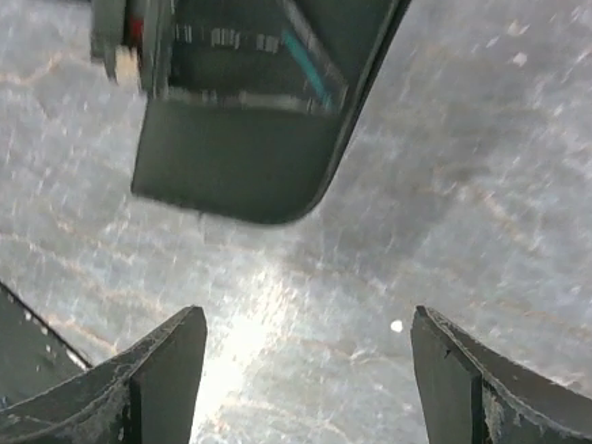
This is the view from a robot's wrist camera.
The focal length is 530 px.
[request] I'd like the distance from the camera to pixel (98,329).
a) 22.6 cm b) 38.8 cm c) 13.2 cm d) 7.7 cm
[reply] b
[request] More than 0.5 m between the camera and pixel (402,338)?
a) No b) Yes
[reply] a
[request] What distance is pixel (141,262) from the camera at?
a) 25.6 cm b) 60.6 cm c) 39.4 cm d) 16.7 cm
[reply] c
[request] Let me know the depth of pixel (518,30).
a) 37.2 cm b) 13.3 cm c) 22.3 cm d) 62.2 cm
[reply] a
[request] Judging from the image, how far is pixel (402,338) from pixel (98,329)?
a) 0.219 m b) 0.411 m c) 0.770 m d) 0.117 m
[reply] a
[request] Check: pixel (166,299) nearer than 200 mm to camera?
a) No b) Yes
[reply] a
